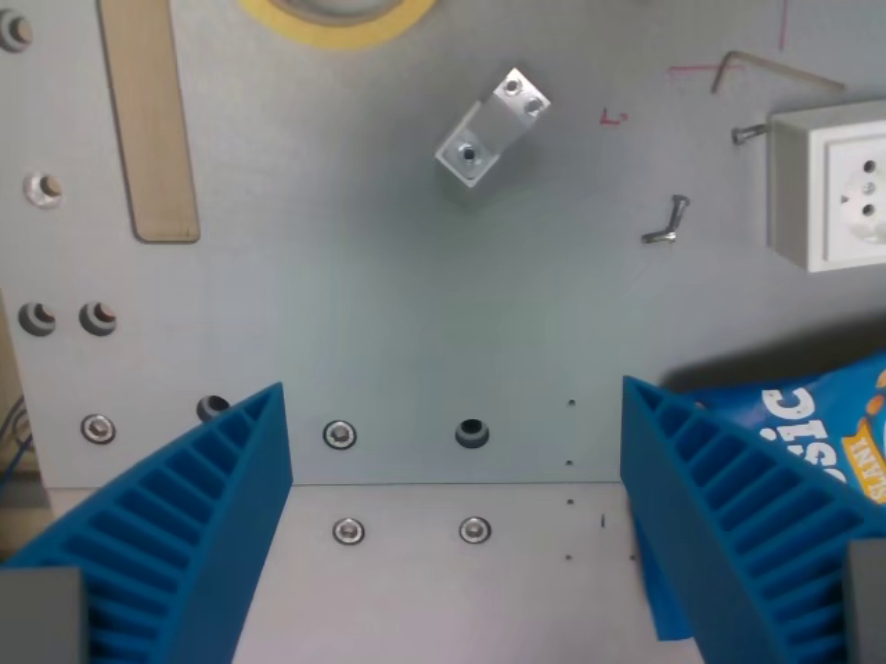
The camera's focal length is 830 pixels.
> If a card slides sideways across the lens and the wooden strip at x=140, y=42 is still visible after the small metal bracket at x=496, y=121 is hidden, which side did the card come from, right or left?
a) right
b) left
a
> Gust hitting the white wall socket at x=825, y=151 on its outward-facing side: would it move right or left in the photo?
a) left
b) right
a
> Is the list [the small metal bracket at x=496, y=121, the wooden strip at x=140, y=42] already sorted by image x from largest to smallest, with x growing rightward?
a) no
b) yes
b
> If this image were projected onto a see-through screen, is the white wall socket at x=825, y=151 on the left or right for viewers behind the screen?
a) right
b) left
b
